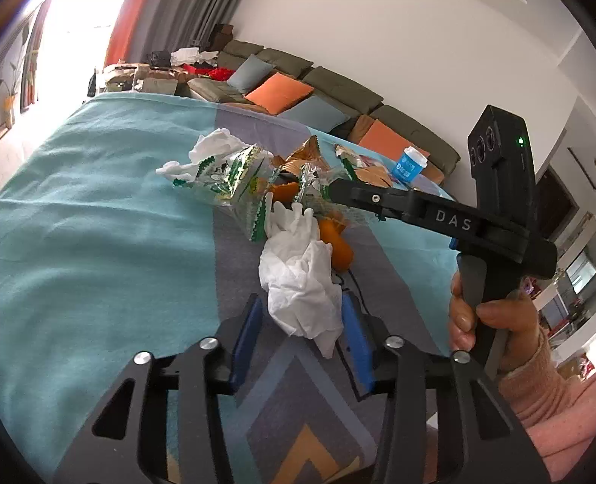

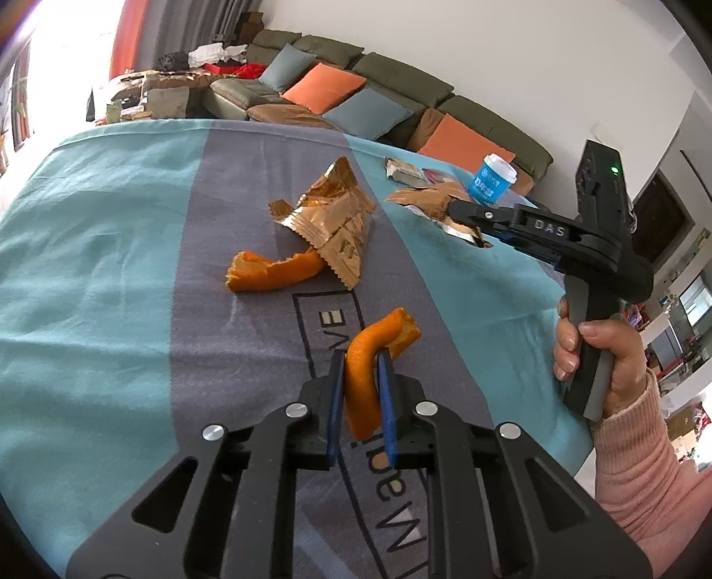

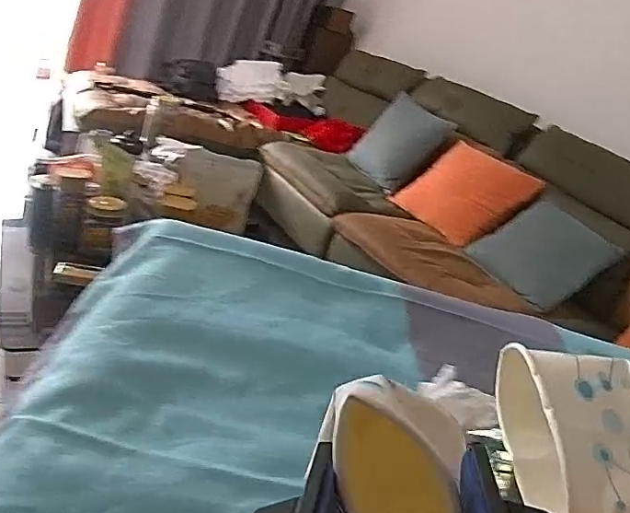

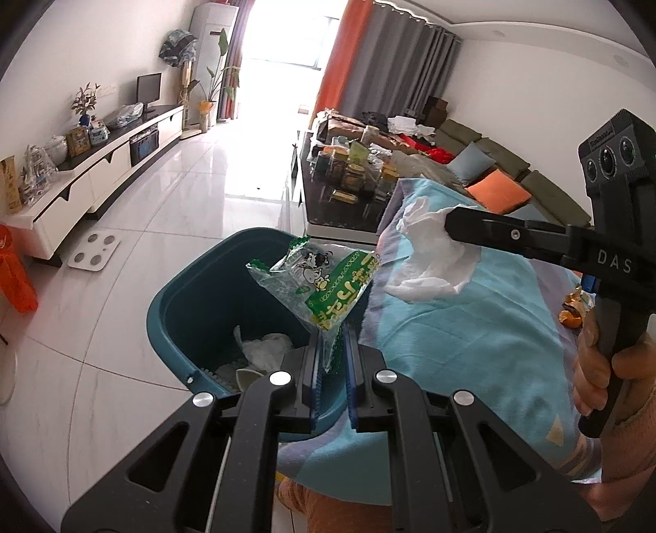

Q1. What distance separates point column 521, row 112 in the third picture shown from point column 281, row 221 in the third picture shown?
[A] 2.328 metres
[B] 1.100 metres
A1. B

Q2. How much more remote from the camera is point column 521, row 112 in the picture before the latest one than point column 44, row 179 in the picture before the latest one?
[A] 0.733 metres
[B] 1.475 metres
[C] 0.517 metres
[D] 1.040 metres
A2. D

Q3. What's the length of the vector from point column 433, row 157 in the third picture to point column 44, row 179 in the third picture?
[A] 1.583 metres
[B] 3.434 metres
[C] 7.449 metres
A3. A

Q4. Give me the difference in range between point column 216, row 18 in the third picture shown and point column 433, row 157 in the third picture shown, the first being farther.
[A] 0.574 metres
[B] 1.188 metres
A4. B

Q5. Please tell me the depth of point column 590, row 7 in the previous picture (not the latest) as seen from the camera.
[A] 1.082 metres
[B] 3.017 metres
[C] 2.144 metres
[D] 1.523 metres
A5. C

